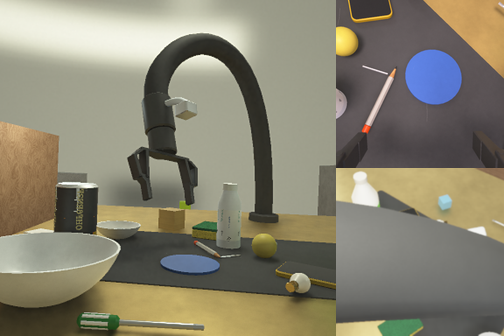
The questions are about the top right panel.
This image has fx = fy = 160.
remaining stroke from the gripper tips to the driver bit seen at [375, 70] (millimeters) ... 111
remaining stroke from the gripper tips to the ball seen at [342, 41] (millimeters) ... 83
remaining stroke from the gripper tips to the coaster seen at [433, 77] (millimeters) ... 117
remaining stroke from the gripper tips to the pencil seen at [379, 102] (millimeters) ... 86
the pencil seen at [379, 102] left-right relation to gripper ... left
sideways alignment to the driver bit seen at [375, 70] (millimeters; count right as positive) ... -70
